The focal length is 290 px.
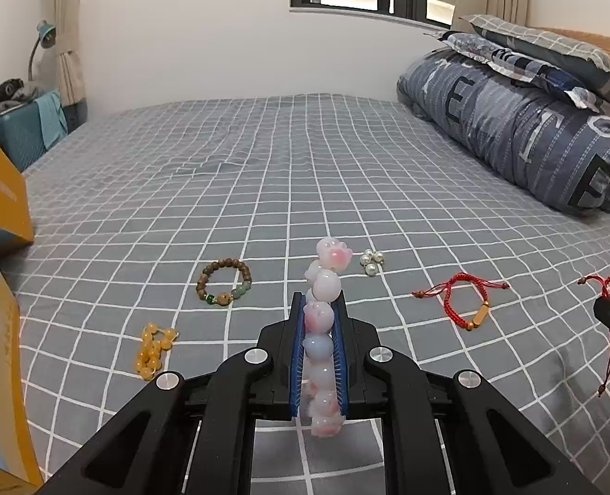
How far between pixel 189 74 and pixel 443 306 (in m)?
1.18

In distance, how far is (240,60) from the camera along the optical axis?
3.020 feet

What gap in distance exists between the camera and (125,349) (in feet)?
0.64

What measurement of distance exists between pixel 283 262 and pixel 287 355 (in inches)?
8.85

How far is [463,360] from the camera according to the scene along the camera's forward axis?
198 millimetres

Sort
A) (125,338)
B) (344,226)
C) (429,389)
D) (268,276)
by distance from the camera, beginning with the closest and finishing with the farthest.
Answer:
(429,389)
(125,338)
(268,276)
(344,226)

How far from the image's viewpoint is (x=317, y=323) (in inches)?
4.33

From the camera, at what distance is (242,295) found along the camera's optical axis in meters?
0.26

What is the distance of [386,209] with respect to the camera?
0.42m

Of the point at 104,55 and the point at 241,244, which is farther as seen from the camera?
the point at 104,55

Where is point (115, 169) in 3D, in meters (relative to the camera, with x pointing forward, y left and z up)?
(0.578, 0.473, 0.187)

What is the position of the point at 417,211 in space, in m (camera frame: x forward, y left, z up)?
(0.416, -0.174, 0.056)

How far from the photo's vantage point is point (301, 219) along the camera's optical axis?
386 millimetres

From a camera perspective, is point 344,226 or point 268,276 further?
point 344,226

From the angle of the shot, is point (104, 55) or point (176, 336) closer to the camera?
point (176, 336)

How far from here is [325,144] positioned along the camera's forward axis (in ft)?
2.33

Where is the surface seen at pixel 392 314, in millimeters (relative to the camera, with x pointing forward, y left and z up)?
(243, -78, -60)

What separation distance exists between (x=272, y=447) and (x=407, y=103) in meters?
1.21

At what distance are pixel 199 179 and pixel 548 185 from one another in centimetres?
73.0

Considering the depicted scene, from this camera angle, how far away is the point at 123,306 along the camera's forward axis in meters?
0.24

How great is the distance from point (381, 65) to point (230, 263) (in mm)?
1073

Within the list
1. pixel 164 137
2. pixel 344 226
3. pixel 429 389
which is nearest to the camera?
pixel 429 389

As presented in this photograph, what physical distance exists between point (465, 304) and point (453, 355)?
0.07 m
